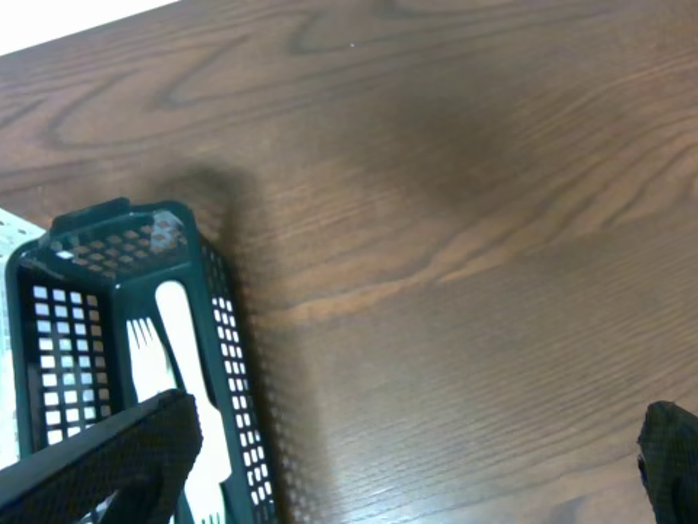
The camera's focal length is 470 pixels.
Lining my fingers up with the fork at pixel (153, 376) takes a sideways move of 20.4 cm to the left.
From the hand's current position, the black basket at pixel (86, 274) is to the left.
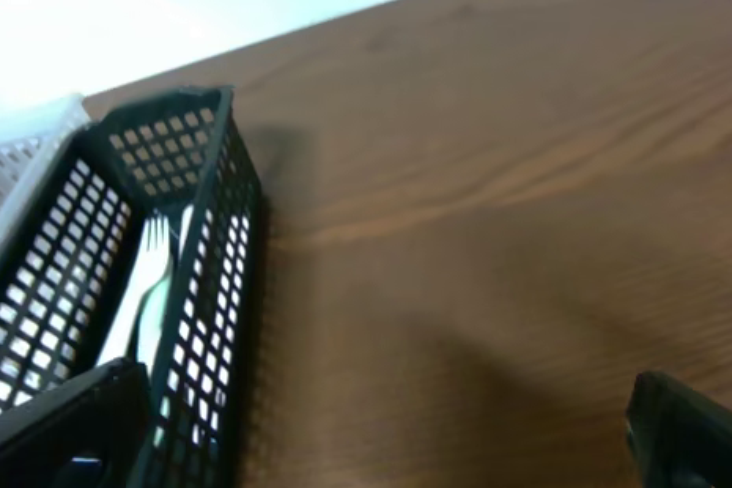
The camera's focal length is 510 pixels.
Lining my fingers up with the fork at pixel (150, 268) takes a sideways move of 16.1 cm to the left.
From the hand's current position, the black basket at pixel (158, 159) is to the left.
